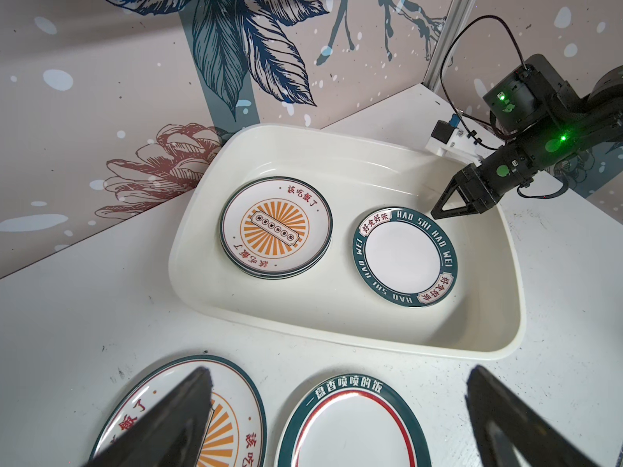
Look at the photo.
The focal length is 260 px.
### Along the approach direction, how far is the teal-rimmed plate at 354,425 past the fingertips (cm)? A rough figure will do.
Along the gripper's pointing direction, the teal-rimmed plate at 354,425 lies ahead of the fingertips by 13 centimeters.

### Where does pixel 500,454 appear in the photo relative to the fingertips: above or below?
Pixel 500,454 appears below the fingertips in the photo.

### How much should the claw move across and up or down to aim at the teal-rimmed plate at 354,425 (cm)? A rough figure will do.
In the wrist camera view, aligning the jaws with the teal-rimmed plate at 354,425 takes a move of 2 centimeters right and 26 centimeters down.

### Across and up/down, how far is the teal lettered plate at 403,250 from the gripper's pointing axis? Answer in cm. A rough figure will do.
The sideways and vertical offset from the gripper's axis to the teal lettered plate at 403,250 is 12 centimeters right and 15 centimeters down.

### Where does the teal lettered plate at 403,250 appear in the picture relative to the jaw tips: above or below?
In the picture, the teal lettered plate at 403,250 is above the jaw tips.

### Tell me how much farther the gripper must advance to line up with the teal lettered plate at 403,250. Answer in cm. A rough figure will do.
The along-axis distance from the fingertips to the teal lettered plate at 403,250 works out to 34 centimeters.

